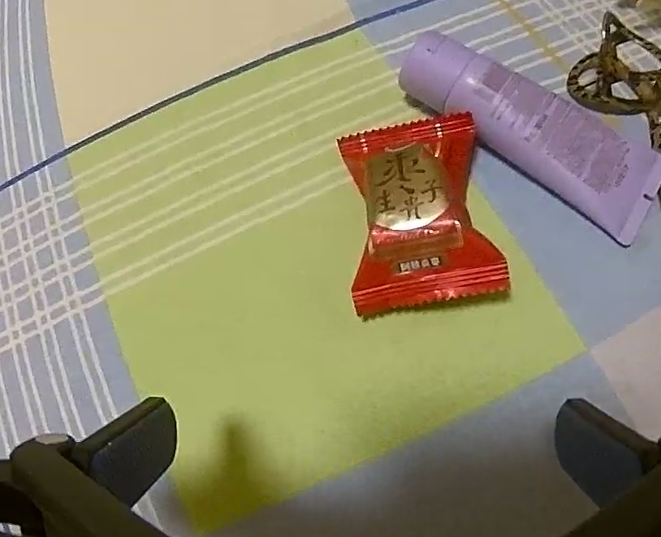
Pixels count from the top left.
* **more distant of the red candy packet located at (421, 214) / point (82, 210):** point (82, 210)
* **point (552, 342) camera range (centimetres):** 19.9
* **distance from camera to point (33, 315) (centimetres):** 22.4
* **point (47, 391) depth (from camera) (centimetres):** 21.1
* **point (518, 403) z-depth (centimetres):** 19.3
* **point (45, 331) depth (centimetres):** 22.1
